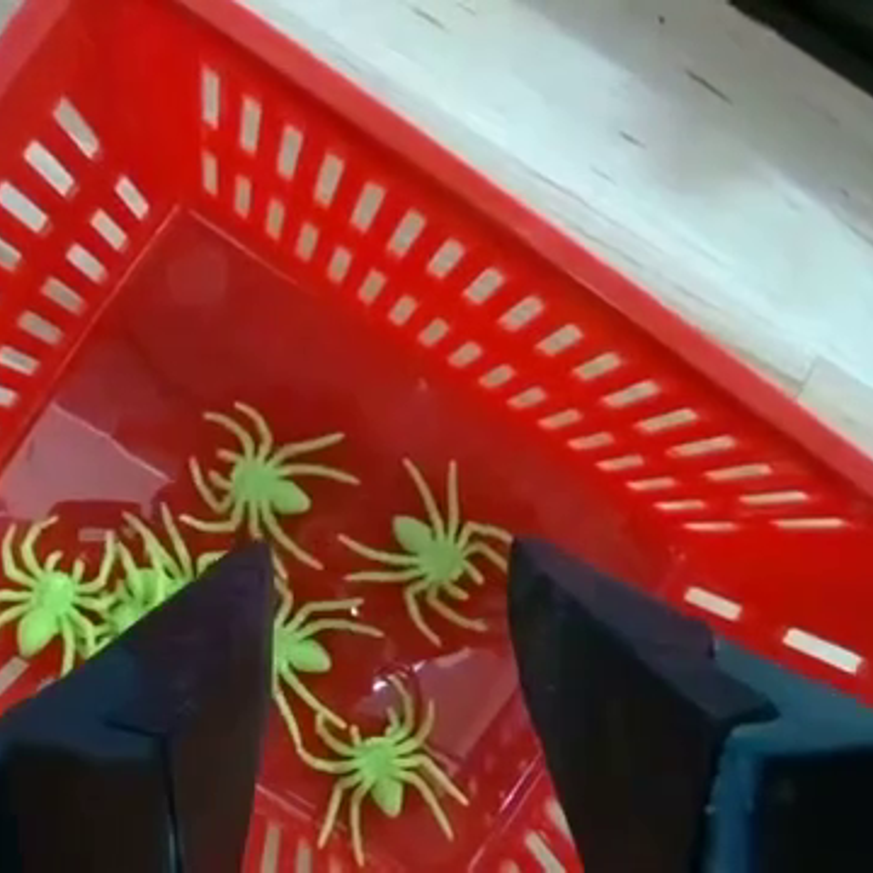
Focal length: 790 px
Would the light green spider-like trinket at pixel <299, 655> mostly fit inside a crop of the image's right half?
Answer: no
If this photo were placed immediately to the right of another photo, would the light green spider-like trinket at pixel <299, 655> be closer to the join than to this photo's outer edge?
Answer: yes
